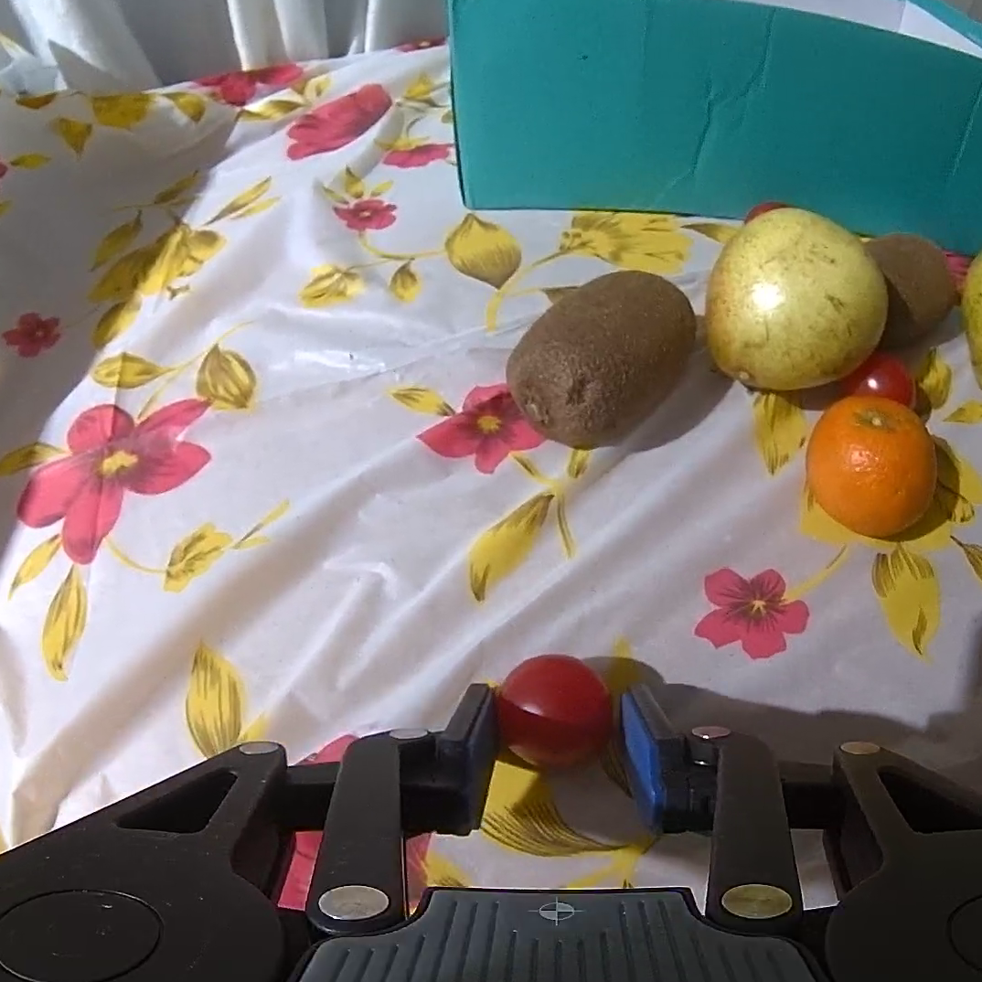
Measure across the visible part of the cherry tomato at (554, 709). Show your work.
Actual size ≈ 2.5 cm
Edge pixels: (549, 654), (561, 767)
Size in the image = sqrt((561 - 549)^2 + (767 - 654)^2) = 114 px
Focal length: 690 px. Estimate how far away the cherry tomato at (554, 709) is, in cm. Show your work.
Depth = focal length * actual size / size in the image = 690 * 2.5 / 114 = 15.1 cm
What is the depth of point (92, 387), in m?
0.227
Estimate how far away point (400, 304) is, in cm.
24.9
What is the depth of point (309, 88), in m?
0.356
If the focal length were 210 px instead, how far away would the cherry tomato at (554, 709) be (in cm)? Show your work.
Depth = focal length * actual size / size in the image = 210 * 2.5 / 114 = 4.6 cm
